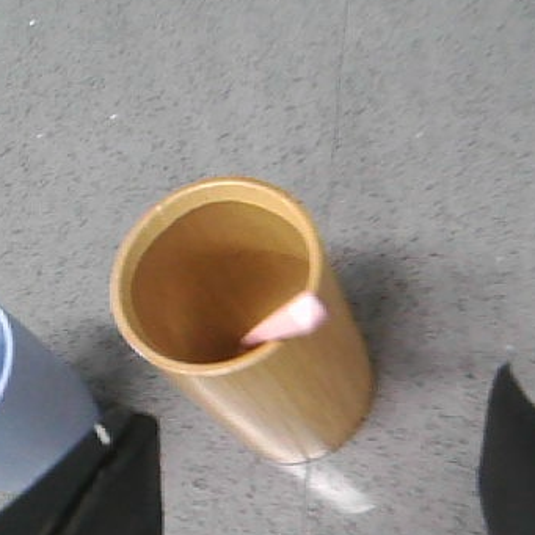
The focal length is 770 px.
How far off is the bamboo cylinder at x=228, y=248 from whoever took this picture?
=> about 33.6 cm
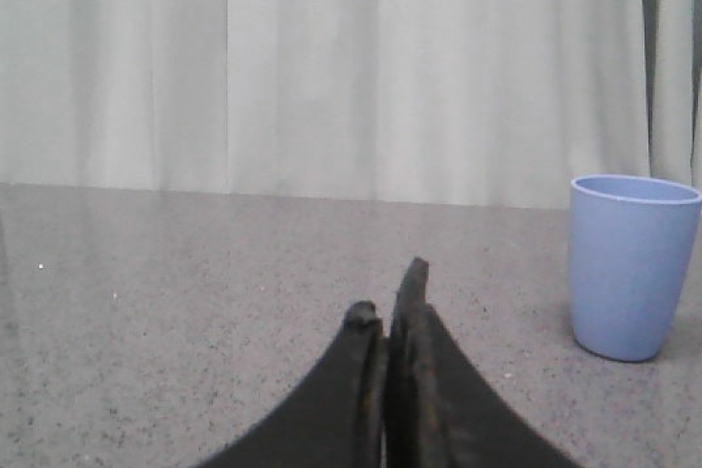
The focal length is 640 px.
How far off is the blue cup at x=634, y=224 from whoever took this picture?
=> about 37.5 cm
